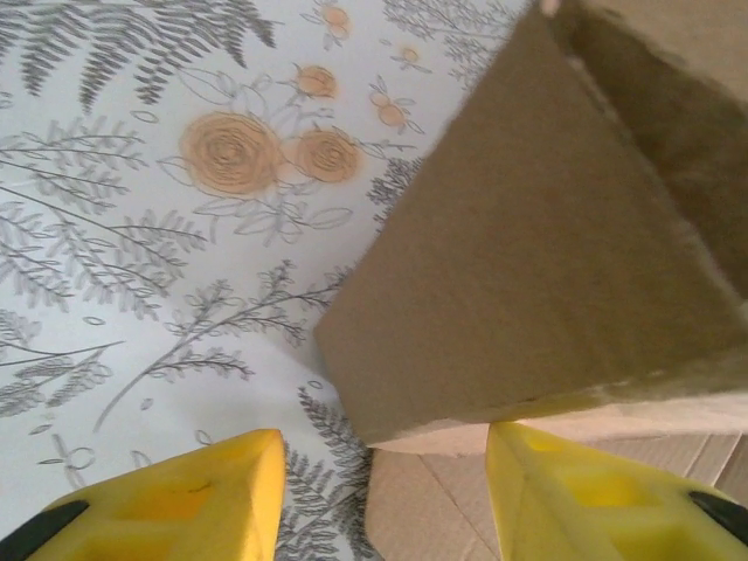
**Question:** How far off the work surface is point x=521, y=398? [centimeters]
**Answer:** 10.9 centimeters

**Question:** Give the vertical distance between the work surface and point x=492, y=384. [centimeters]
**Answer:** 10.3 centimeters

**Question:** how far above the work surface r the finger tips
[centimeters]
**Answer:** 8.2 centimeters

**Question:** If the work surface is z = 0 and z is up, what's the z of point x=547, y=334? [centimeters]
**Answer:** 12.2 centimeters

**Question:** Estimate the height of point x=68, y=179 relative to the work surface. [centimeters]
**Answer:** 0.0 centimeters

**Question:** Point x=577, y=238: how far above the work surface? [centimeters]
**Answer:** 13.4 centimeters

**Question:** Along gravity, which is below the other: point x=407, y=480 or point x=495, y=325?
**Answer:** point x=407, y=480

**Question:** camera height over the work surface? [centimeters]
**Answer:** 17.5 centimeters

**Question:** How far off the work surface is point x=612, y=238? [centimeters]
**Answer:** 13.8 centimeters

